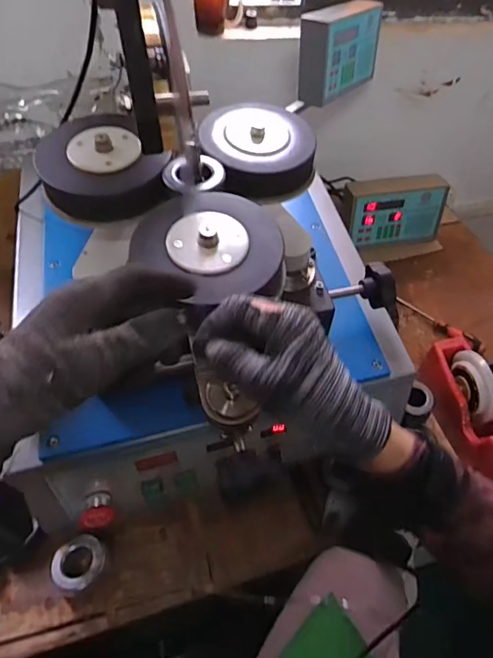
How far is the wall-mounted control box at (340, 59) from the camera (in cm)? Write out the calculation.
Opposite edges: (334, 4), (334, 100)
Real size ≈ 19.1 cm
Size in pixels = 100 - 4 = 96 px
Focal length ≈ 470 px
Distance = focal length × real size / size in pixels = 470 × 19.1 / 96 = 93.5 cm
